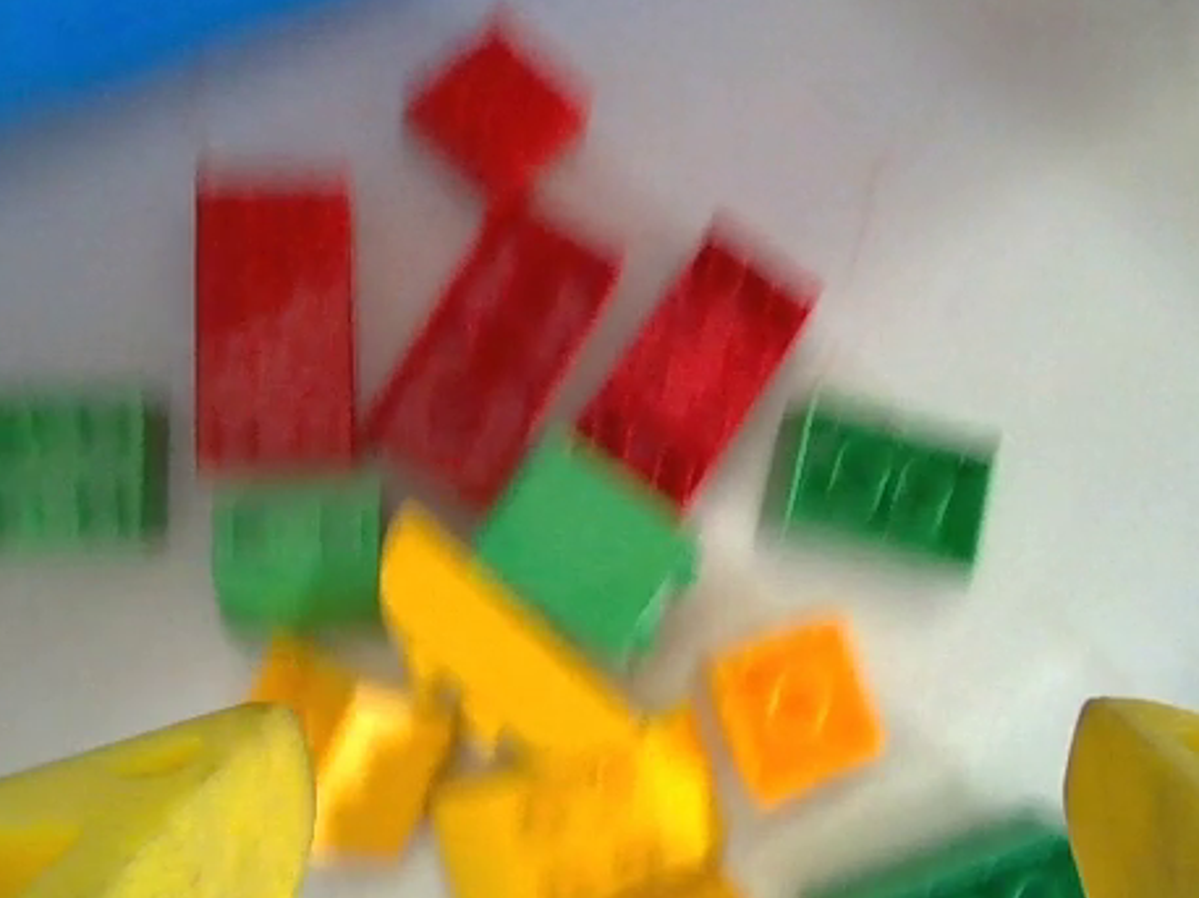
longest side of the yellow brick seen at (475, 642) (cm) = 5.5
required jaw opening for the yellow brick seen at (475, 642) (cm) = 2.0
camera range to the yellow brick seen at (475, 642) (cm) = 20.2
width (the green brick seen at (574, 538)) (cm) = 4.0
